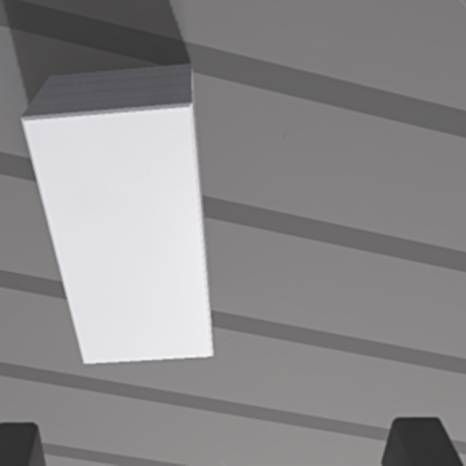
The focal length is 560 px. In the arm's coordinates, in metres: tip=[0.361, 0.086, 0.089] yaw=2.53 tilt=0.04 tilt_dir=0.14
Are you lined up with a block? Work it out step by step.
Block: pixel (126, 210)
Spot straight below the gripper: (202, 175)
Gap right in the image ≈ -0.024 m
Gap up in the image ≈ 0.009 m, after correcting for the viewing angle (in raw pixels, the point is below the landing spot)
Image right, in the arm's axes = (cos(yaw), sin(yaw)) = (cos(2.53), sin(2.53)) = (-0.819, 0.574)
Image up, in the arm's axes = (-sin(yaw), cos(yaw)) = (-0.574, -0.819)
Move = gap right × image right + gap up × image up = -0.024 × (-0.819, 0.574) + 0.009 × (-0.574, -0.819) = (0.014, -0.021) m
New position = tip + move = (0.361, 0.086) + (0.014, -0.021) = (0.375, 0.065) m
Length of the move = √(0.014² + (-0.021)²) = 0.025 m
Lined up (within 0.02 m)? 0.025 ≥ 0.02, so no
